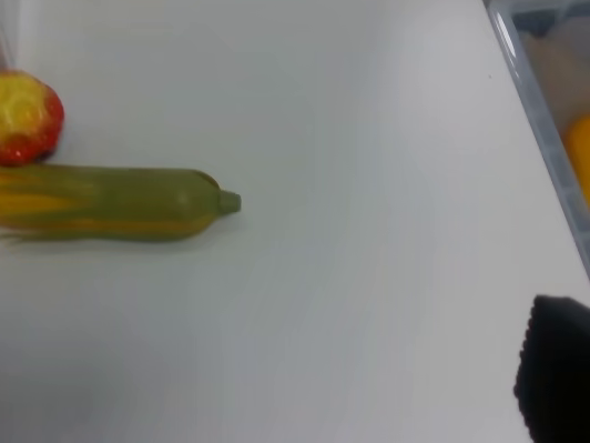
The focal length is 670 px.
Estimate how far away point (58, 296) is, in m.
0.46
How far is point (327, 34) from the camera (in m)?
0.56
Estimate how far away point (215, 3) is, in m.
0.58
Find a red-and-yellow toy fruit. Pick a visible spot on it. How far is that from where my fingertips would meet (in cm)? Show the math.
Where the fingertips would meet: at (251, 345), depth ≈ 12.0 cm
Red-and-yellow toy fruit: at (14, 114), depth ≈ 46.2 cm
Ahead = object depth − fingertip depth = 46.2 − 12.0 = 34.2 cm
Right of the fingertips ≈ -15.4 cm
Down from the fingertips ≈ -7.2 cm
Distance = √(ahead² + right² + down²) = √(34.2² + (-15.4)² + (-7.2)²) = 38.2 cm
